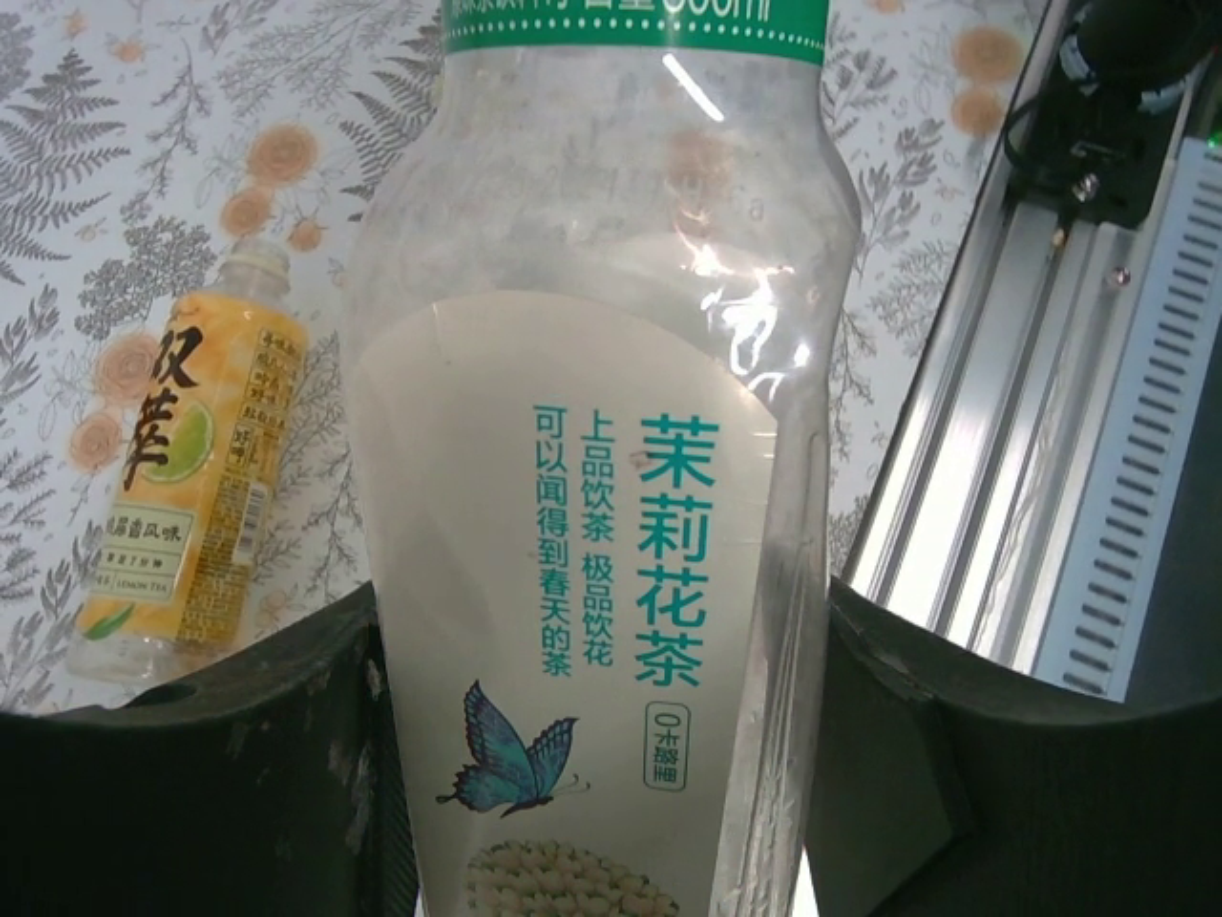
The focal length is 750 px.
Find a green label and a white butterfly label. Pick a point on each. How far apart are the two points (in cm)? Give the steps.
Green label: at (745, 37), depth ≈ 6.6 cm
White butterfly label: at (566, 463), depth ≈ 6.8 cm
Offset in the image plane ≈ 4.1 cm
Depth offset = 6.8 − 6.6 = 0.2 cm
Distance = √(offset in the image plane² + depth offset²) = √(4.1² + 0.2²) = 4.1 cm
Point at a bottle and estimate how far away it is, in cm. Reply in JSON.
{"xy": [159, 616], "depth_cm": 30.1}
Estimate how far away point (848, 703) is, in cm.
8.6
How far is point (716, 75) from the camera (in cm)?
6.6
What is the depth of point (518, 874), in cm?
8.8
